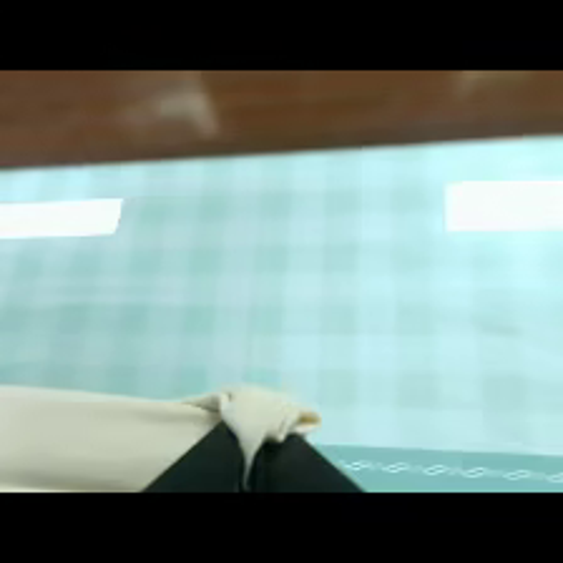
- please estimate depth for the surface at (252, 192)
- The scene depth at the surface at (252, 192) is 0.717 metres.
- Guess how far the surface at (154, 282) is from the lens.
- The scene depth at the surface at (154, 282) is 0.686 metres.
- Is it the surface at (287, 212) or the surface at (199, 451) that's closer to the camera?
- Of the surface at (199, 451) and the surface at (287, 212), the one nearer the lens is the surface at (199, 451).
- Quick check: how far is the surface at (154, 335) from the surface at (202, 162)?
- Going straight from the surface at (154, 335) to the surface at (202, 162) covers 0.247 metres.
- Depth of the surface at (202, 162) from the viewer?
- The z-distance from the camera to the surface at (202, 162) is 0.752 metres.
